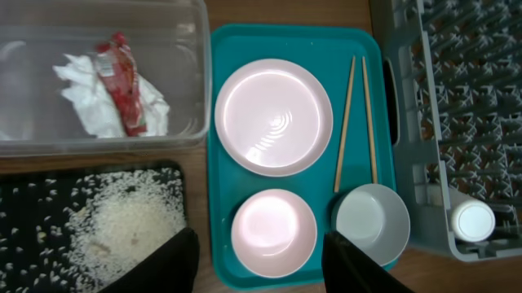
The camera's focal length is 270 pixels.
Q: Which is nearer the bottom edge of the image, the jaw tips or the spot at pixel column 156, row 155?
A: The jaw tips
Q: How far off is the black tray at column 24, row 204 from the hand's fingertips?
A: 41.8 centimeters
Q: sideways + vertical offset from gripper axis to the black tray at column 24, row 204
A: Left: 32.3 centimeters; down: 15.6 centimeters
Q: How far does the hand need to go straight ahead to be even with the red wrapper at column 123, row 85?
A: 28.9 centimeters
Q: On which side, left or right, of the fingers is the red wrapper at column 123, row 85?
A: Left
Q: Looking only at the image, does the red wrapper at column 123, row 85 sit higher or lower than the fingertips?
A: Higher
